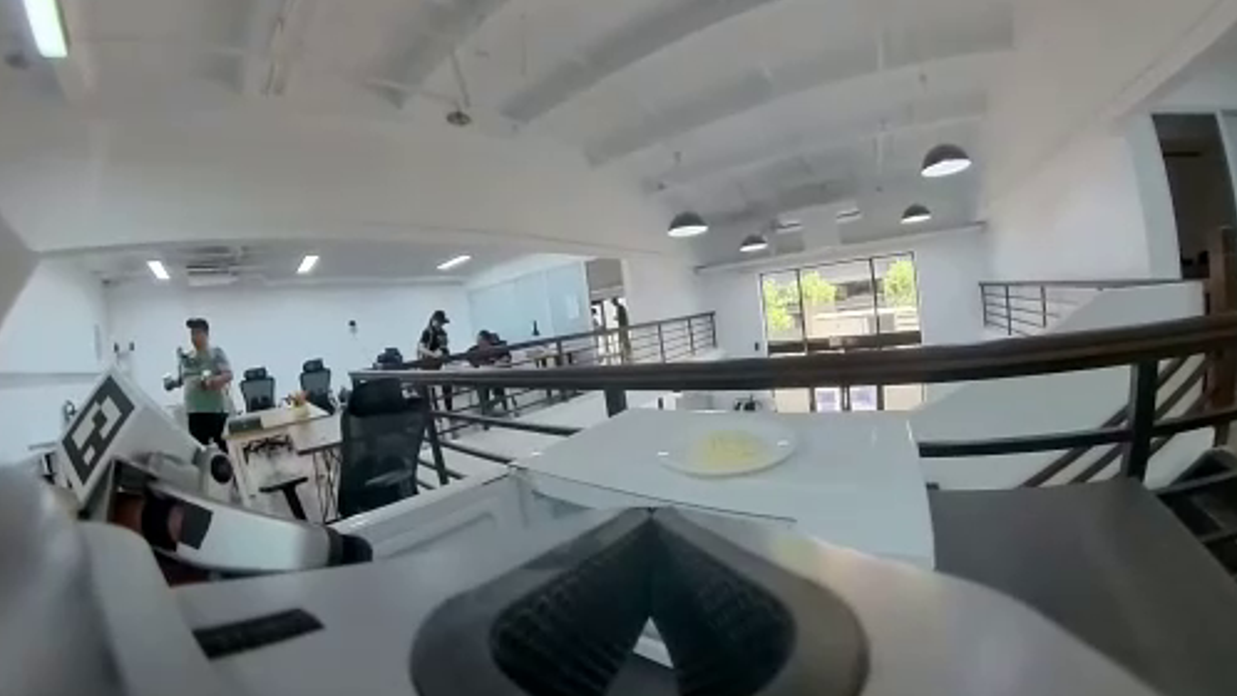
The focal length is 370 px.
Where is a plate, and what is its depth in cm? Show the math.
Location: (738, 448)
Edge pixels: (679, 448), (793, 448)
Size in pixels = 793 − 679 = 114 px
Actual size ≈ 12.6 cm
Depth = focal length × actual size / size in pixels = 370 × 12.6 / 114 = 40.9 cm
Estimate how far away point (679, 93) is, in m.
4.060
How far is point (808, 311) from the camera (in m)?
6.295
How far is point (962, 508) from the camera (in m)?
0.538
